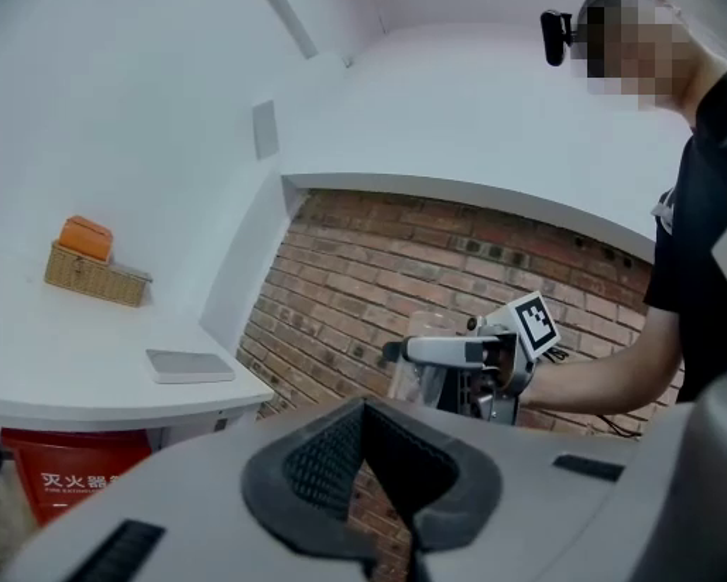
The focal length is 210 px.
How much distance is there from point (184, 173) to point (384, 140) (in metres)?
0.678

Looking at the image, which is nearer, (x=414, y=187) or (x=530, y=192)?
(x=530, y=192)

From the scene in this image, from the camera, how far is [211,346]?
1.664 feet

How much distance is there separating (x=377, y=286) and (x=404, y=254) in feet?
0.413

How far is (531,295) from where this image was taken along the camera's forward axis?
211 mm

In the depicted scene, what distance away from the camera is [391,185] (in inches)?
24.75

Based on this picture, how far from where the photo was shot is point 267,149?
0.738m

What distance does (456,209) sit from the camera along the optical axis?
24.37 inches

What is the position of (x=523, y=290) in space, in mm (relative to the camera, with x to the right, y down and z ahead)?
(423, -5, 489)

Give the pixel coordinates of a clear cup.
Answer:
[415, 372]

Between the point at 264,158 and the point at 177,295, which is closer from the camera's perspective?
the point at 177,295

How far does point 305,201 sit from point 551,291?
93.7 centimetres

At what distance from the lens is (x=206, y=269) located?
690mm

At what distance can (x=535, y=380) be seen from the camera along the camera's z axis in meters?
0.212

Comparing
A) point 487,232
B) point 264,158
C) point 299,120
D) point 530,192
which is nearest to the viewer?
point 530,192

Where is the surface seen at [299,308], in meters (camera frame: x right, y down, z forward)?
(-0.220, 0.060, 0.719)

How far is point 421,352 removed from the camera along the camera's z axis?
18.5cm

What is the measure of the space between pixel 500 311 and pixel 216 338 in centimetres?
87.0
